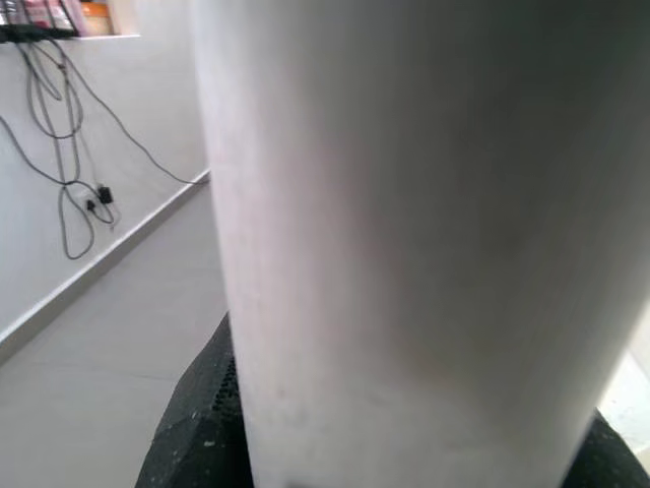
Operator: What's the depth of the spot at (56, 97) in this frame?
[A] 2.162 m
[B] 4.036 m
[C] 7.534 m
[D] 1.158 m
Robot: D
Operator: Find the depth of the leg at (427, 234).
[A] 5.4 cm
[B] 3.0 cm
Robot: A
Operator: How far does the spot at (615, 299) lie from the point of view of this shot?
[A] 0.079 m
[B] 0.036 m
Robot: A
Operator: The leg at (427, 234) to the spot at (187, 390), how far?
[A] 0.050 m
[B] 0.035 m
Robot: A
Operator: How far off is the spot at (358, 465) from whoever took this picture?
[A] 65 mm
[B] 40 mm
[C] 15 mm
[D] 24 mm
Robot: A
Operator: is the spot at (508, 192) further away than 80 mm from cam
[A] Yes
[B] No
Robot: B
